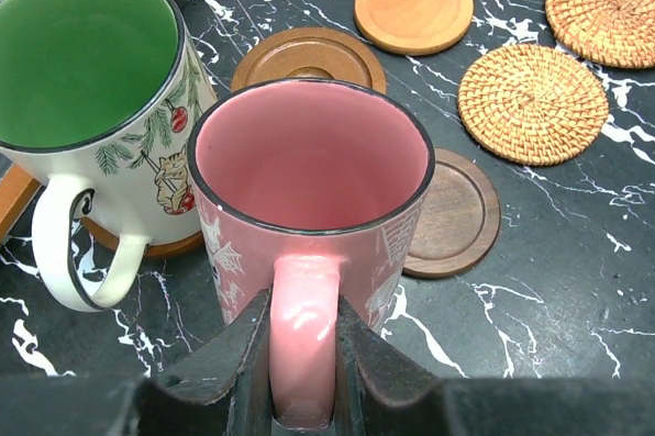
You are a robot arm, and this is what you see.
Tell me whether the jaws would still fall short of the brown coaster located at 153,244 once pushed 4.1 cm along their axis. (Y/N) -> Y
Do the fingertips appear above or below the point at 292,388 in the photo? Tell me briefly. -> The fingertips appear above the point at 292,388 in the photo.
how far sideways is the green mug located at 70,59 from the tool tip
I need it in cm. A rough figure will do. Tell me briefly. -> Around 13 cm to the left.
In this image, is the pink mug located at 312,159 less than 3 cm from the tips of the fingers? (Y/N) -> N
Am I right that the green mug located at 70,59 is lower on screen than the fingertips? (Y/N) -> N.
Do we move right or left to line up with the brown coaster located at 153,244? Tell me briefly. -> Pretty sure it's left.
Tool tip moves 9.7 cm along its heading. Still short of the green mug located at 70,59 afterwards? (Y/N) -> Y
